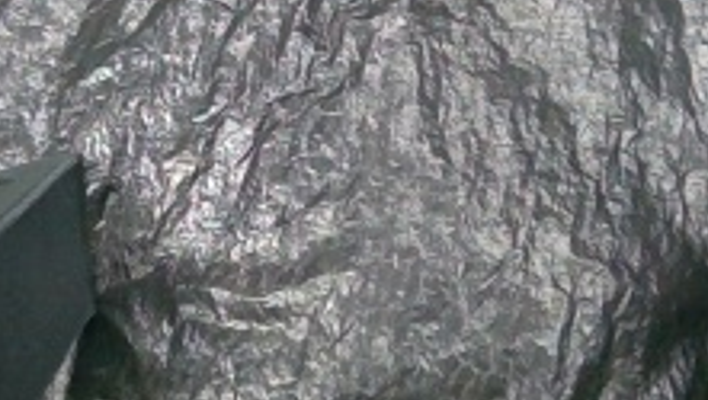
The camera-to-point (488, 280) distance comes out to 10 cm.
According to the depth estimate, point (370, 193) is 11 cm from the camera.
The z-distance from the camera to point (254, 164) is 11 cm.
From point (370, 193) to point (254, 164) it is 2 cm.
